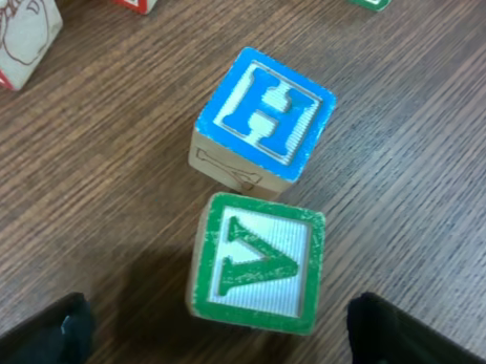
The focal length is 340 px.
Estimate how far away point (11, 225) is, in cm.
10.5
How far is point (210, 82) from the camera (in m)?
0.125
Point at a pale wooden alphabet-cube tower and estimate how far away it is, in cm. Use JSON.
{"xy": [270, 108], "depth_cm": 9.0}
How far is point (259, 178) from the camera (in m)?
0.095
